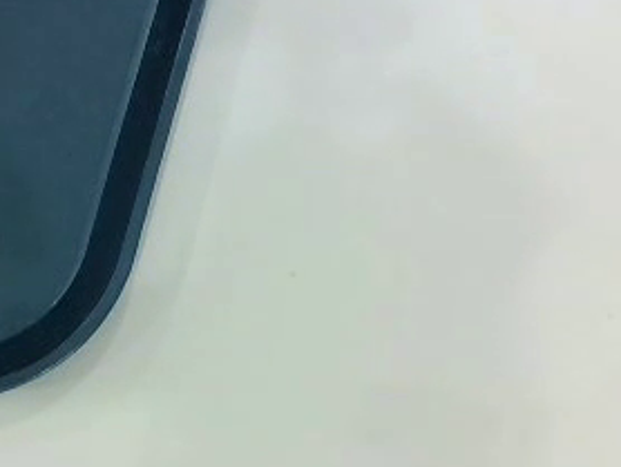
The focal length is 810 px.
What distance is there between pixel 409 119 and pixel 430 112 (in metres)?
0.010

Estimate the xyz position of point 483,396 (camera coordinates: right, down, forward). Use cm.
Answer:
(7.1, 6.4, 31.5)

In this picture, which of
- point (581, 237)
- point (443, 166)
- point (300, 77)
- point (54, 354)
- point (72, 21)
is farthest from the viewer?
point (581, 237)

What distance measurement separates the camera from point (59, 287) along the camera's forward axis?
248 mm

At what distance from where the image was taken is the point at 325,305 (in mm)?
289

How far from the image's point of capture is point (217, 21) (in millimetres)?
282

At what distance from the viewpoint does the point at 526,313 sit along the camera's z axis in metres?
0.327

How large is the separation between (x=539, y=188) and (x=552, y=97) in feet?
0.139

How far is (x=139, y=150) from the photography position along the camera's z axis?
0.835 feet

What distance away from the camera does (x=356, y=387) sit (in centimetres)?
29.2

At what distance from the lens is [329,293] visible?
0.952 feet

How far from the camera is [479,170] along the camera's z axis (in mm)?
322

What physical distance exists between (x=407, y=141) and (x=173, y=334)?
0.383 ft

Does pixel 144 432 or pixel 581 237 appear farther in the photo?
pixel 581 237

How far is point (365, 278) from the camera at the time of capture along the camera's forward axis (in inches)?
11.68

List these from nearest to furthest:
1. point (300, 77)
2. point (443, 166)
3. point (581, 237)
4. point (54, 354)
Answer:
point (54, 354)
point (300, 77)
point (443, 166)
point (581, 237)

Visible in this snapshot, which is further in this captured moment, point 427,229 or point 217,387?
point 427,229

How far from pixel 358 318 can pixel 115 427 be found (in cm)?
9.7

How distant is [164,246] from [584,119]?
0.657 feet

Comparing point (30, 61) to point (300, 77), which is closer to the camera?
point (30, 61)

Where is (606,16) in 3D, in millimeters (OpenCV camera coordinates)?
(145, -104, 364)

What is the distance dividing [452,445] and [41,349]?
164 millimetres

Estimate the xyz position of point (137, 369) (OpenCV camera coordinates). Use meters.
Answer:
(-0.057, 0.045, 0.260)
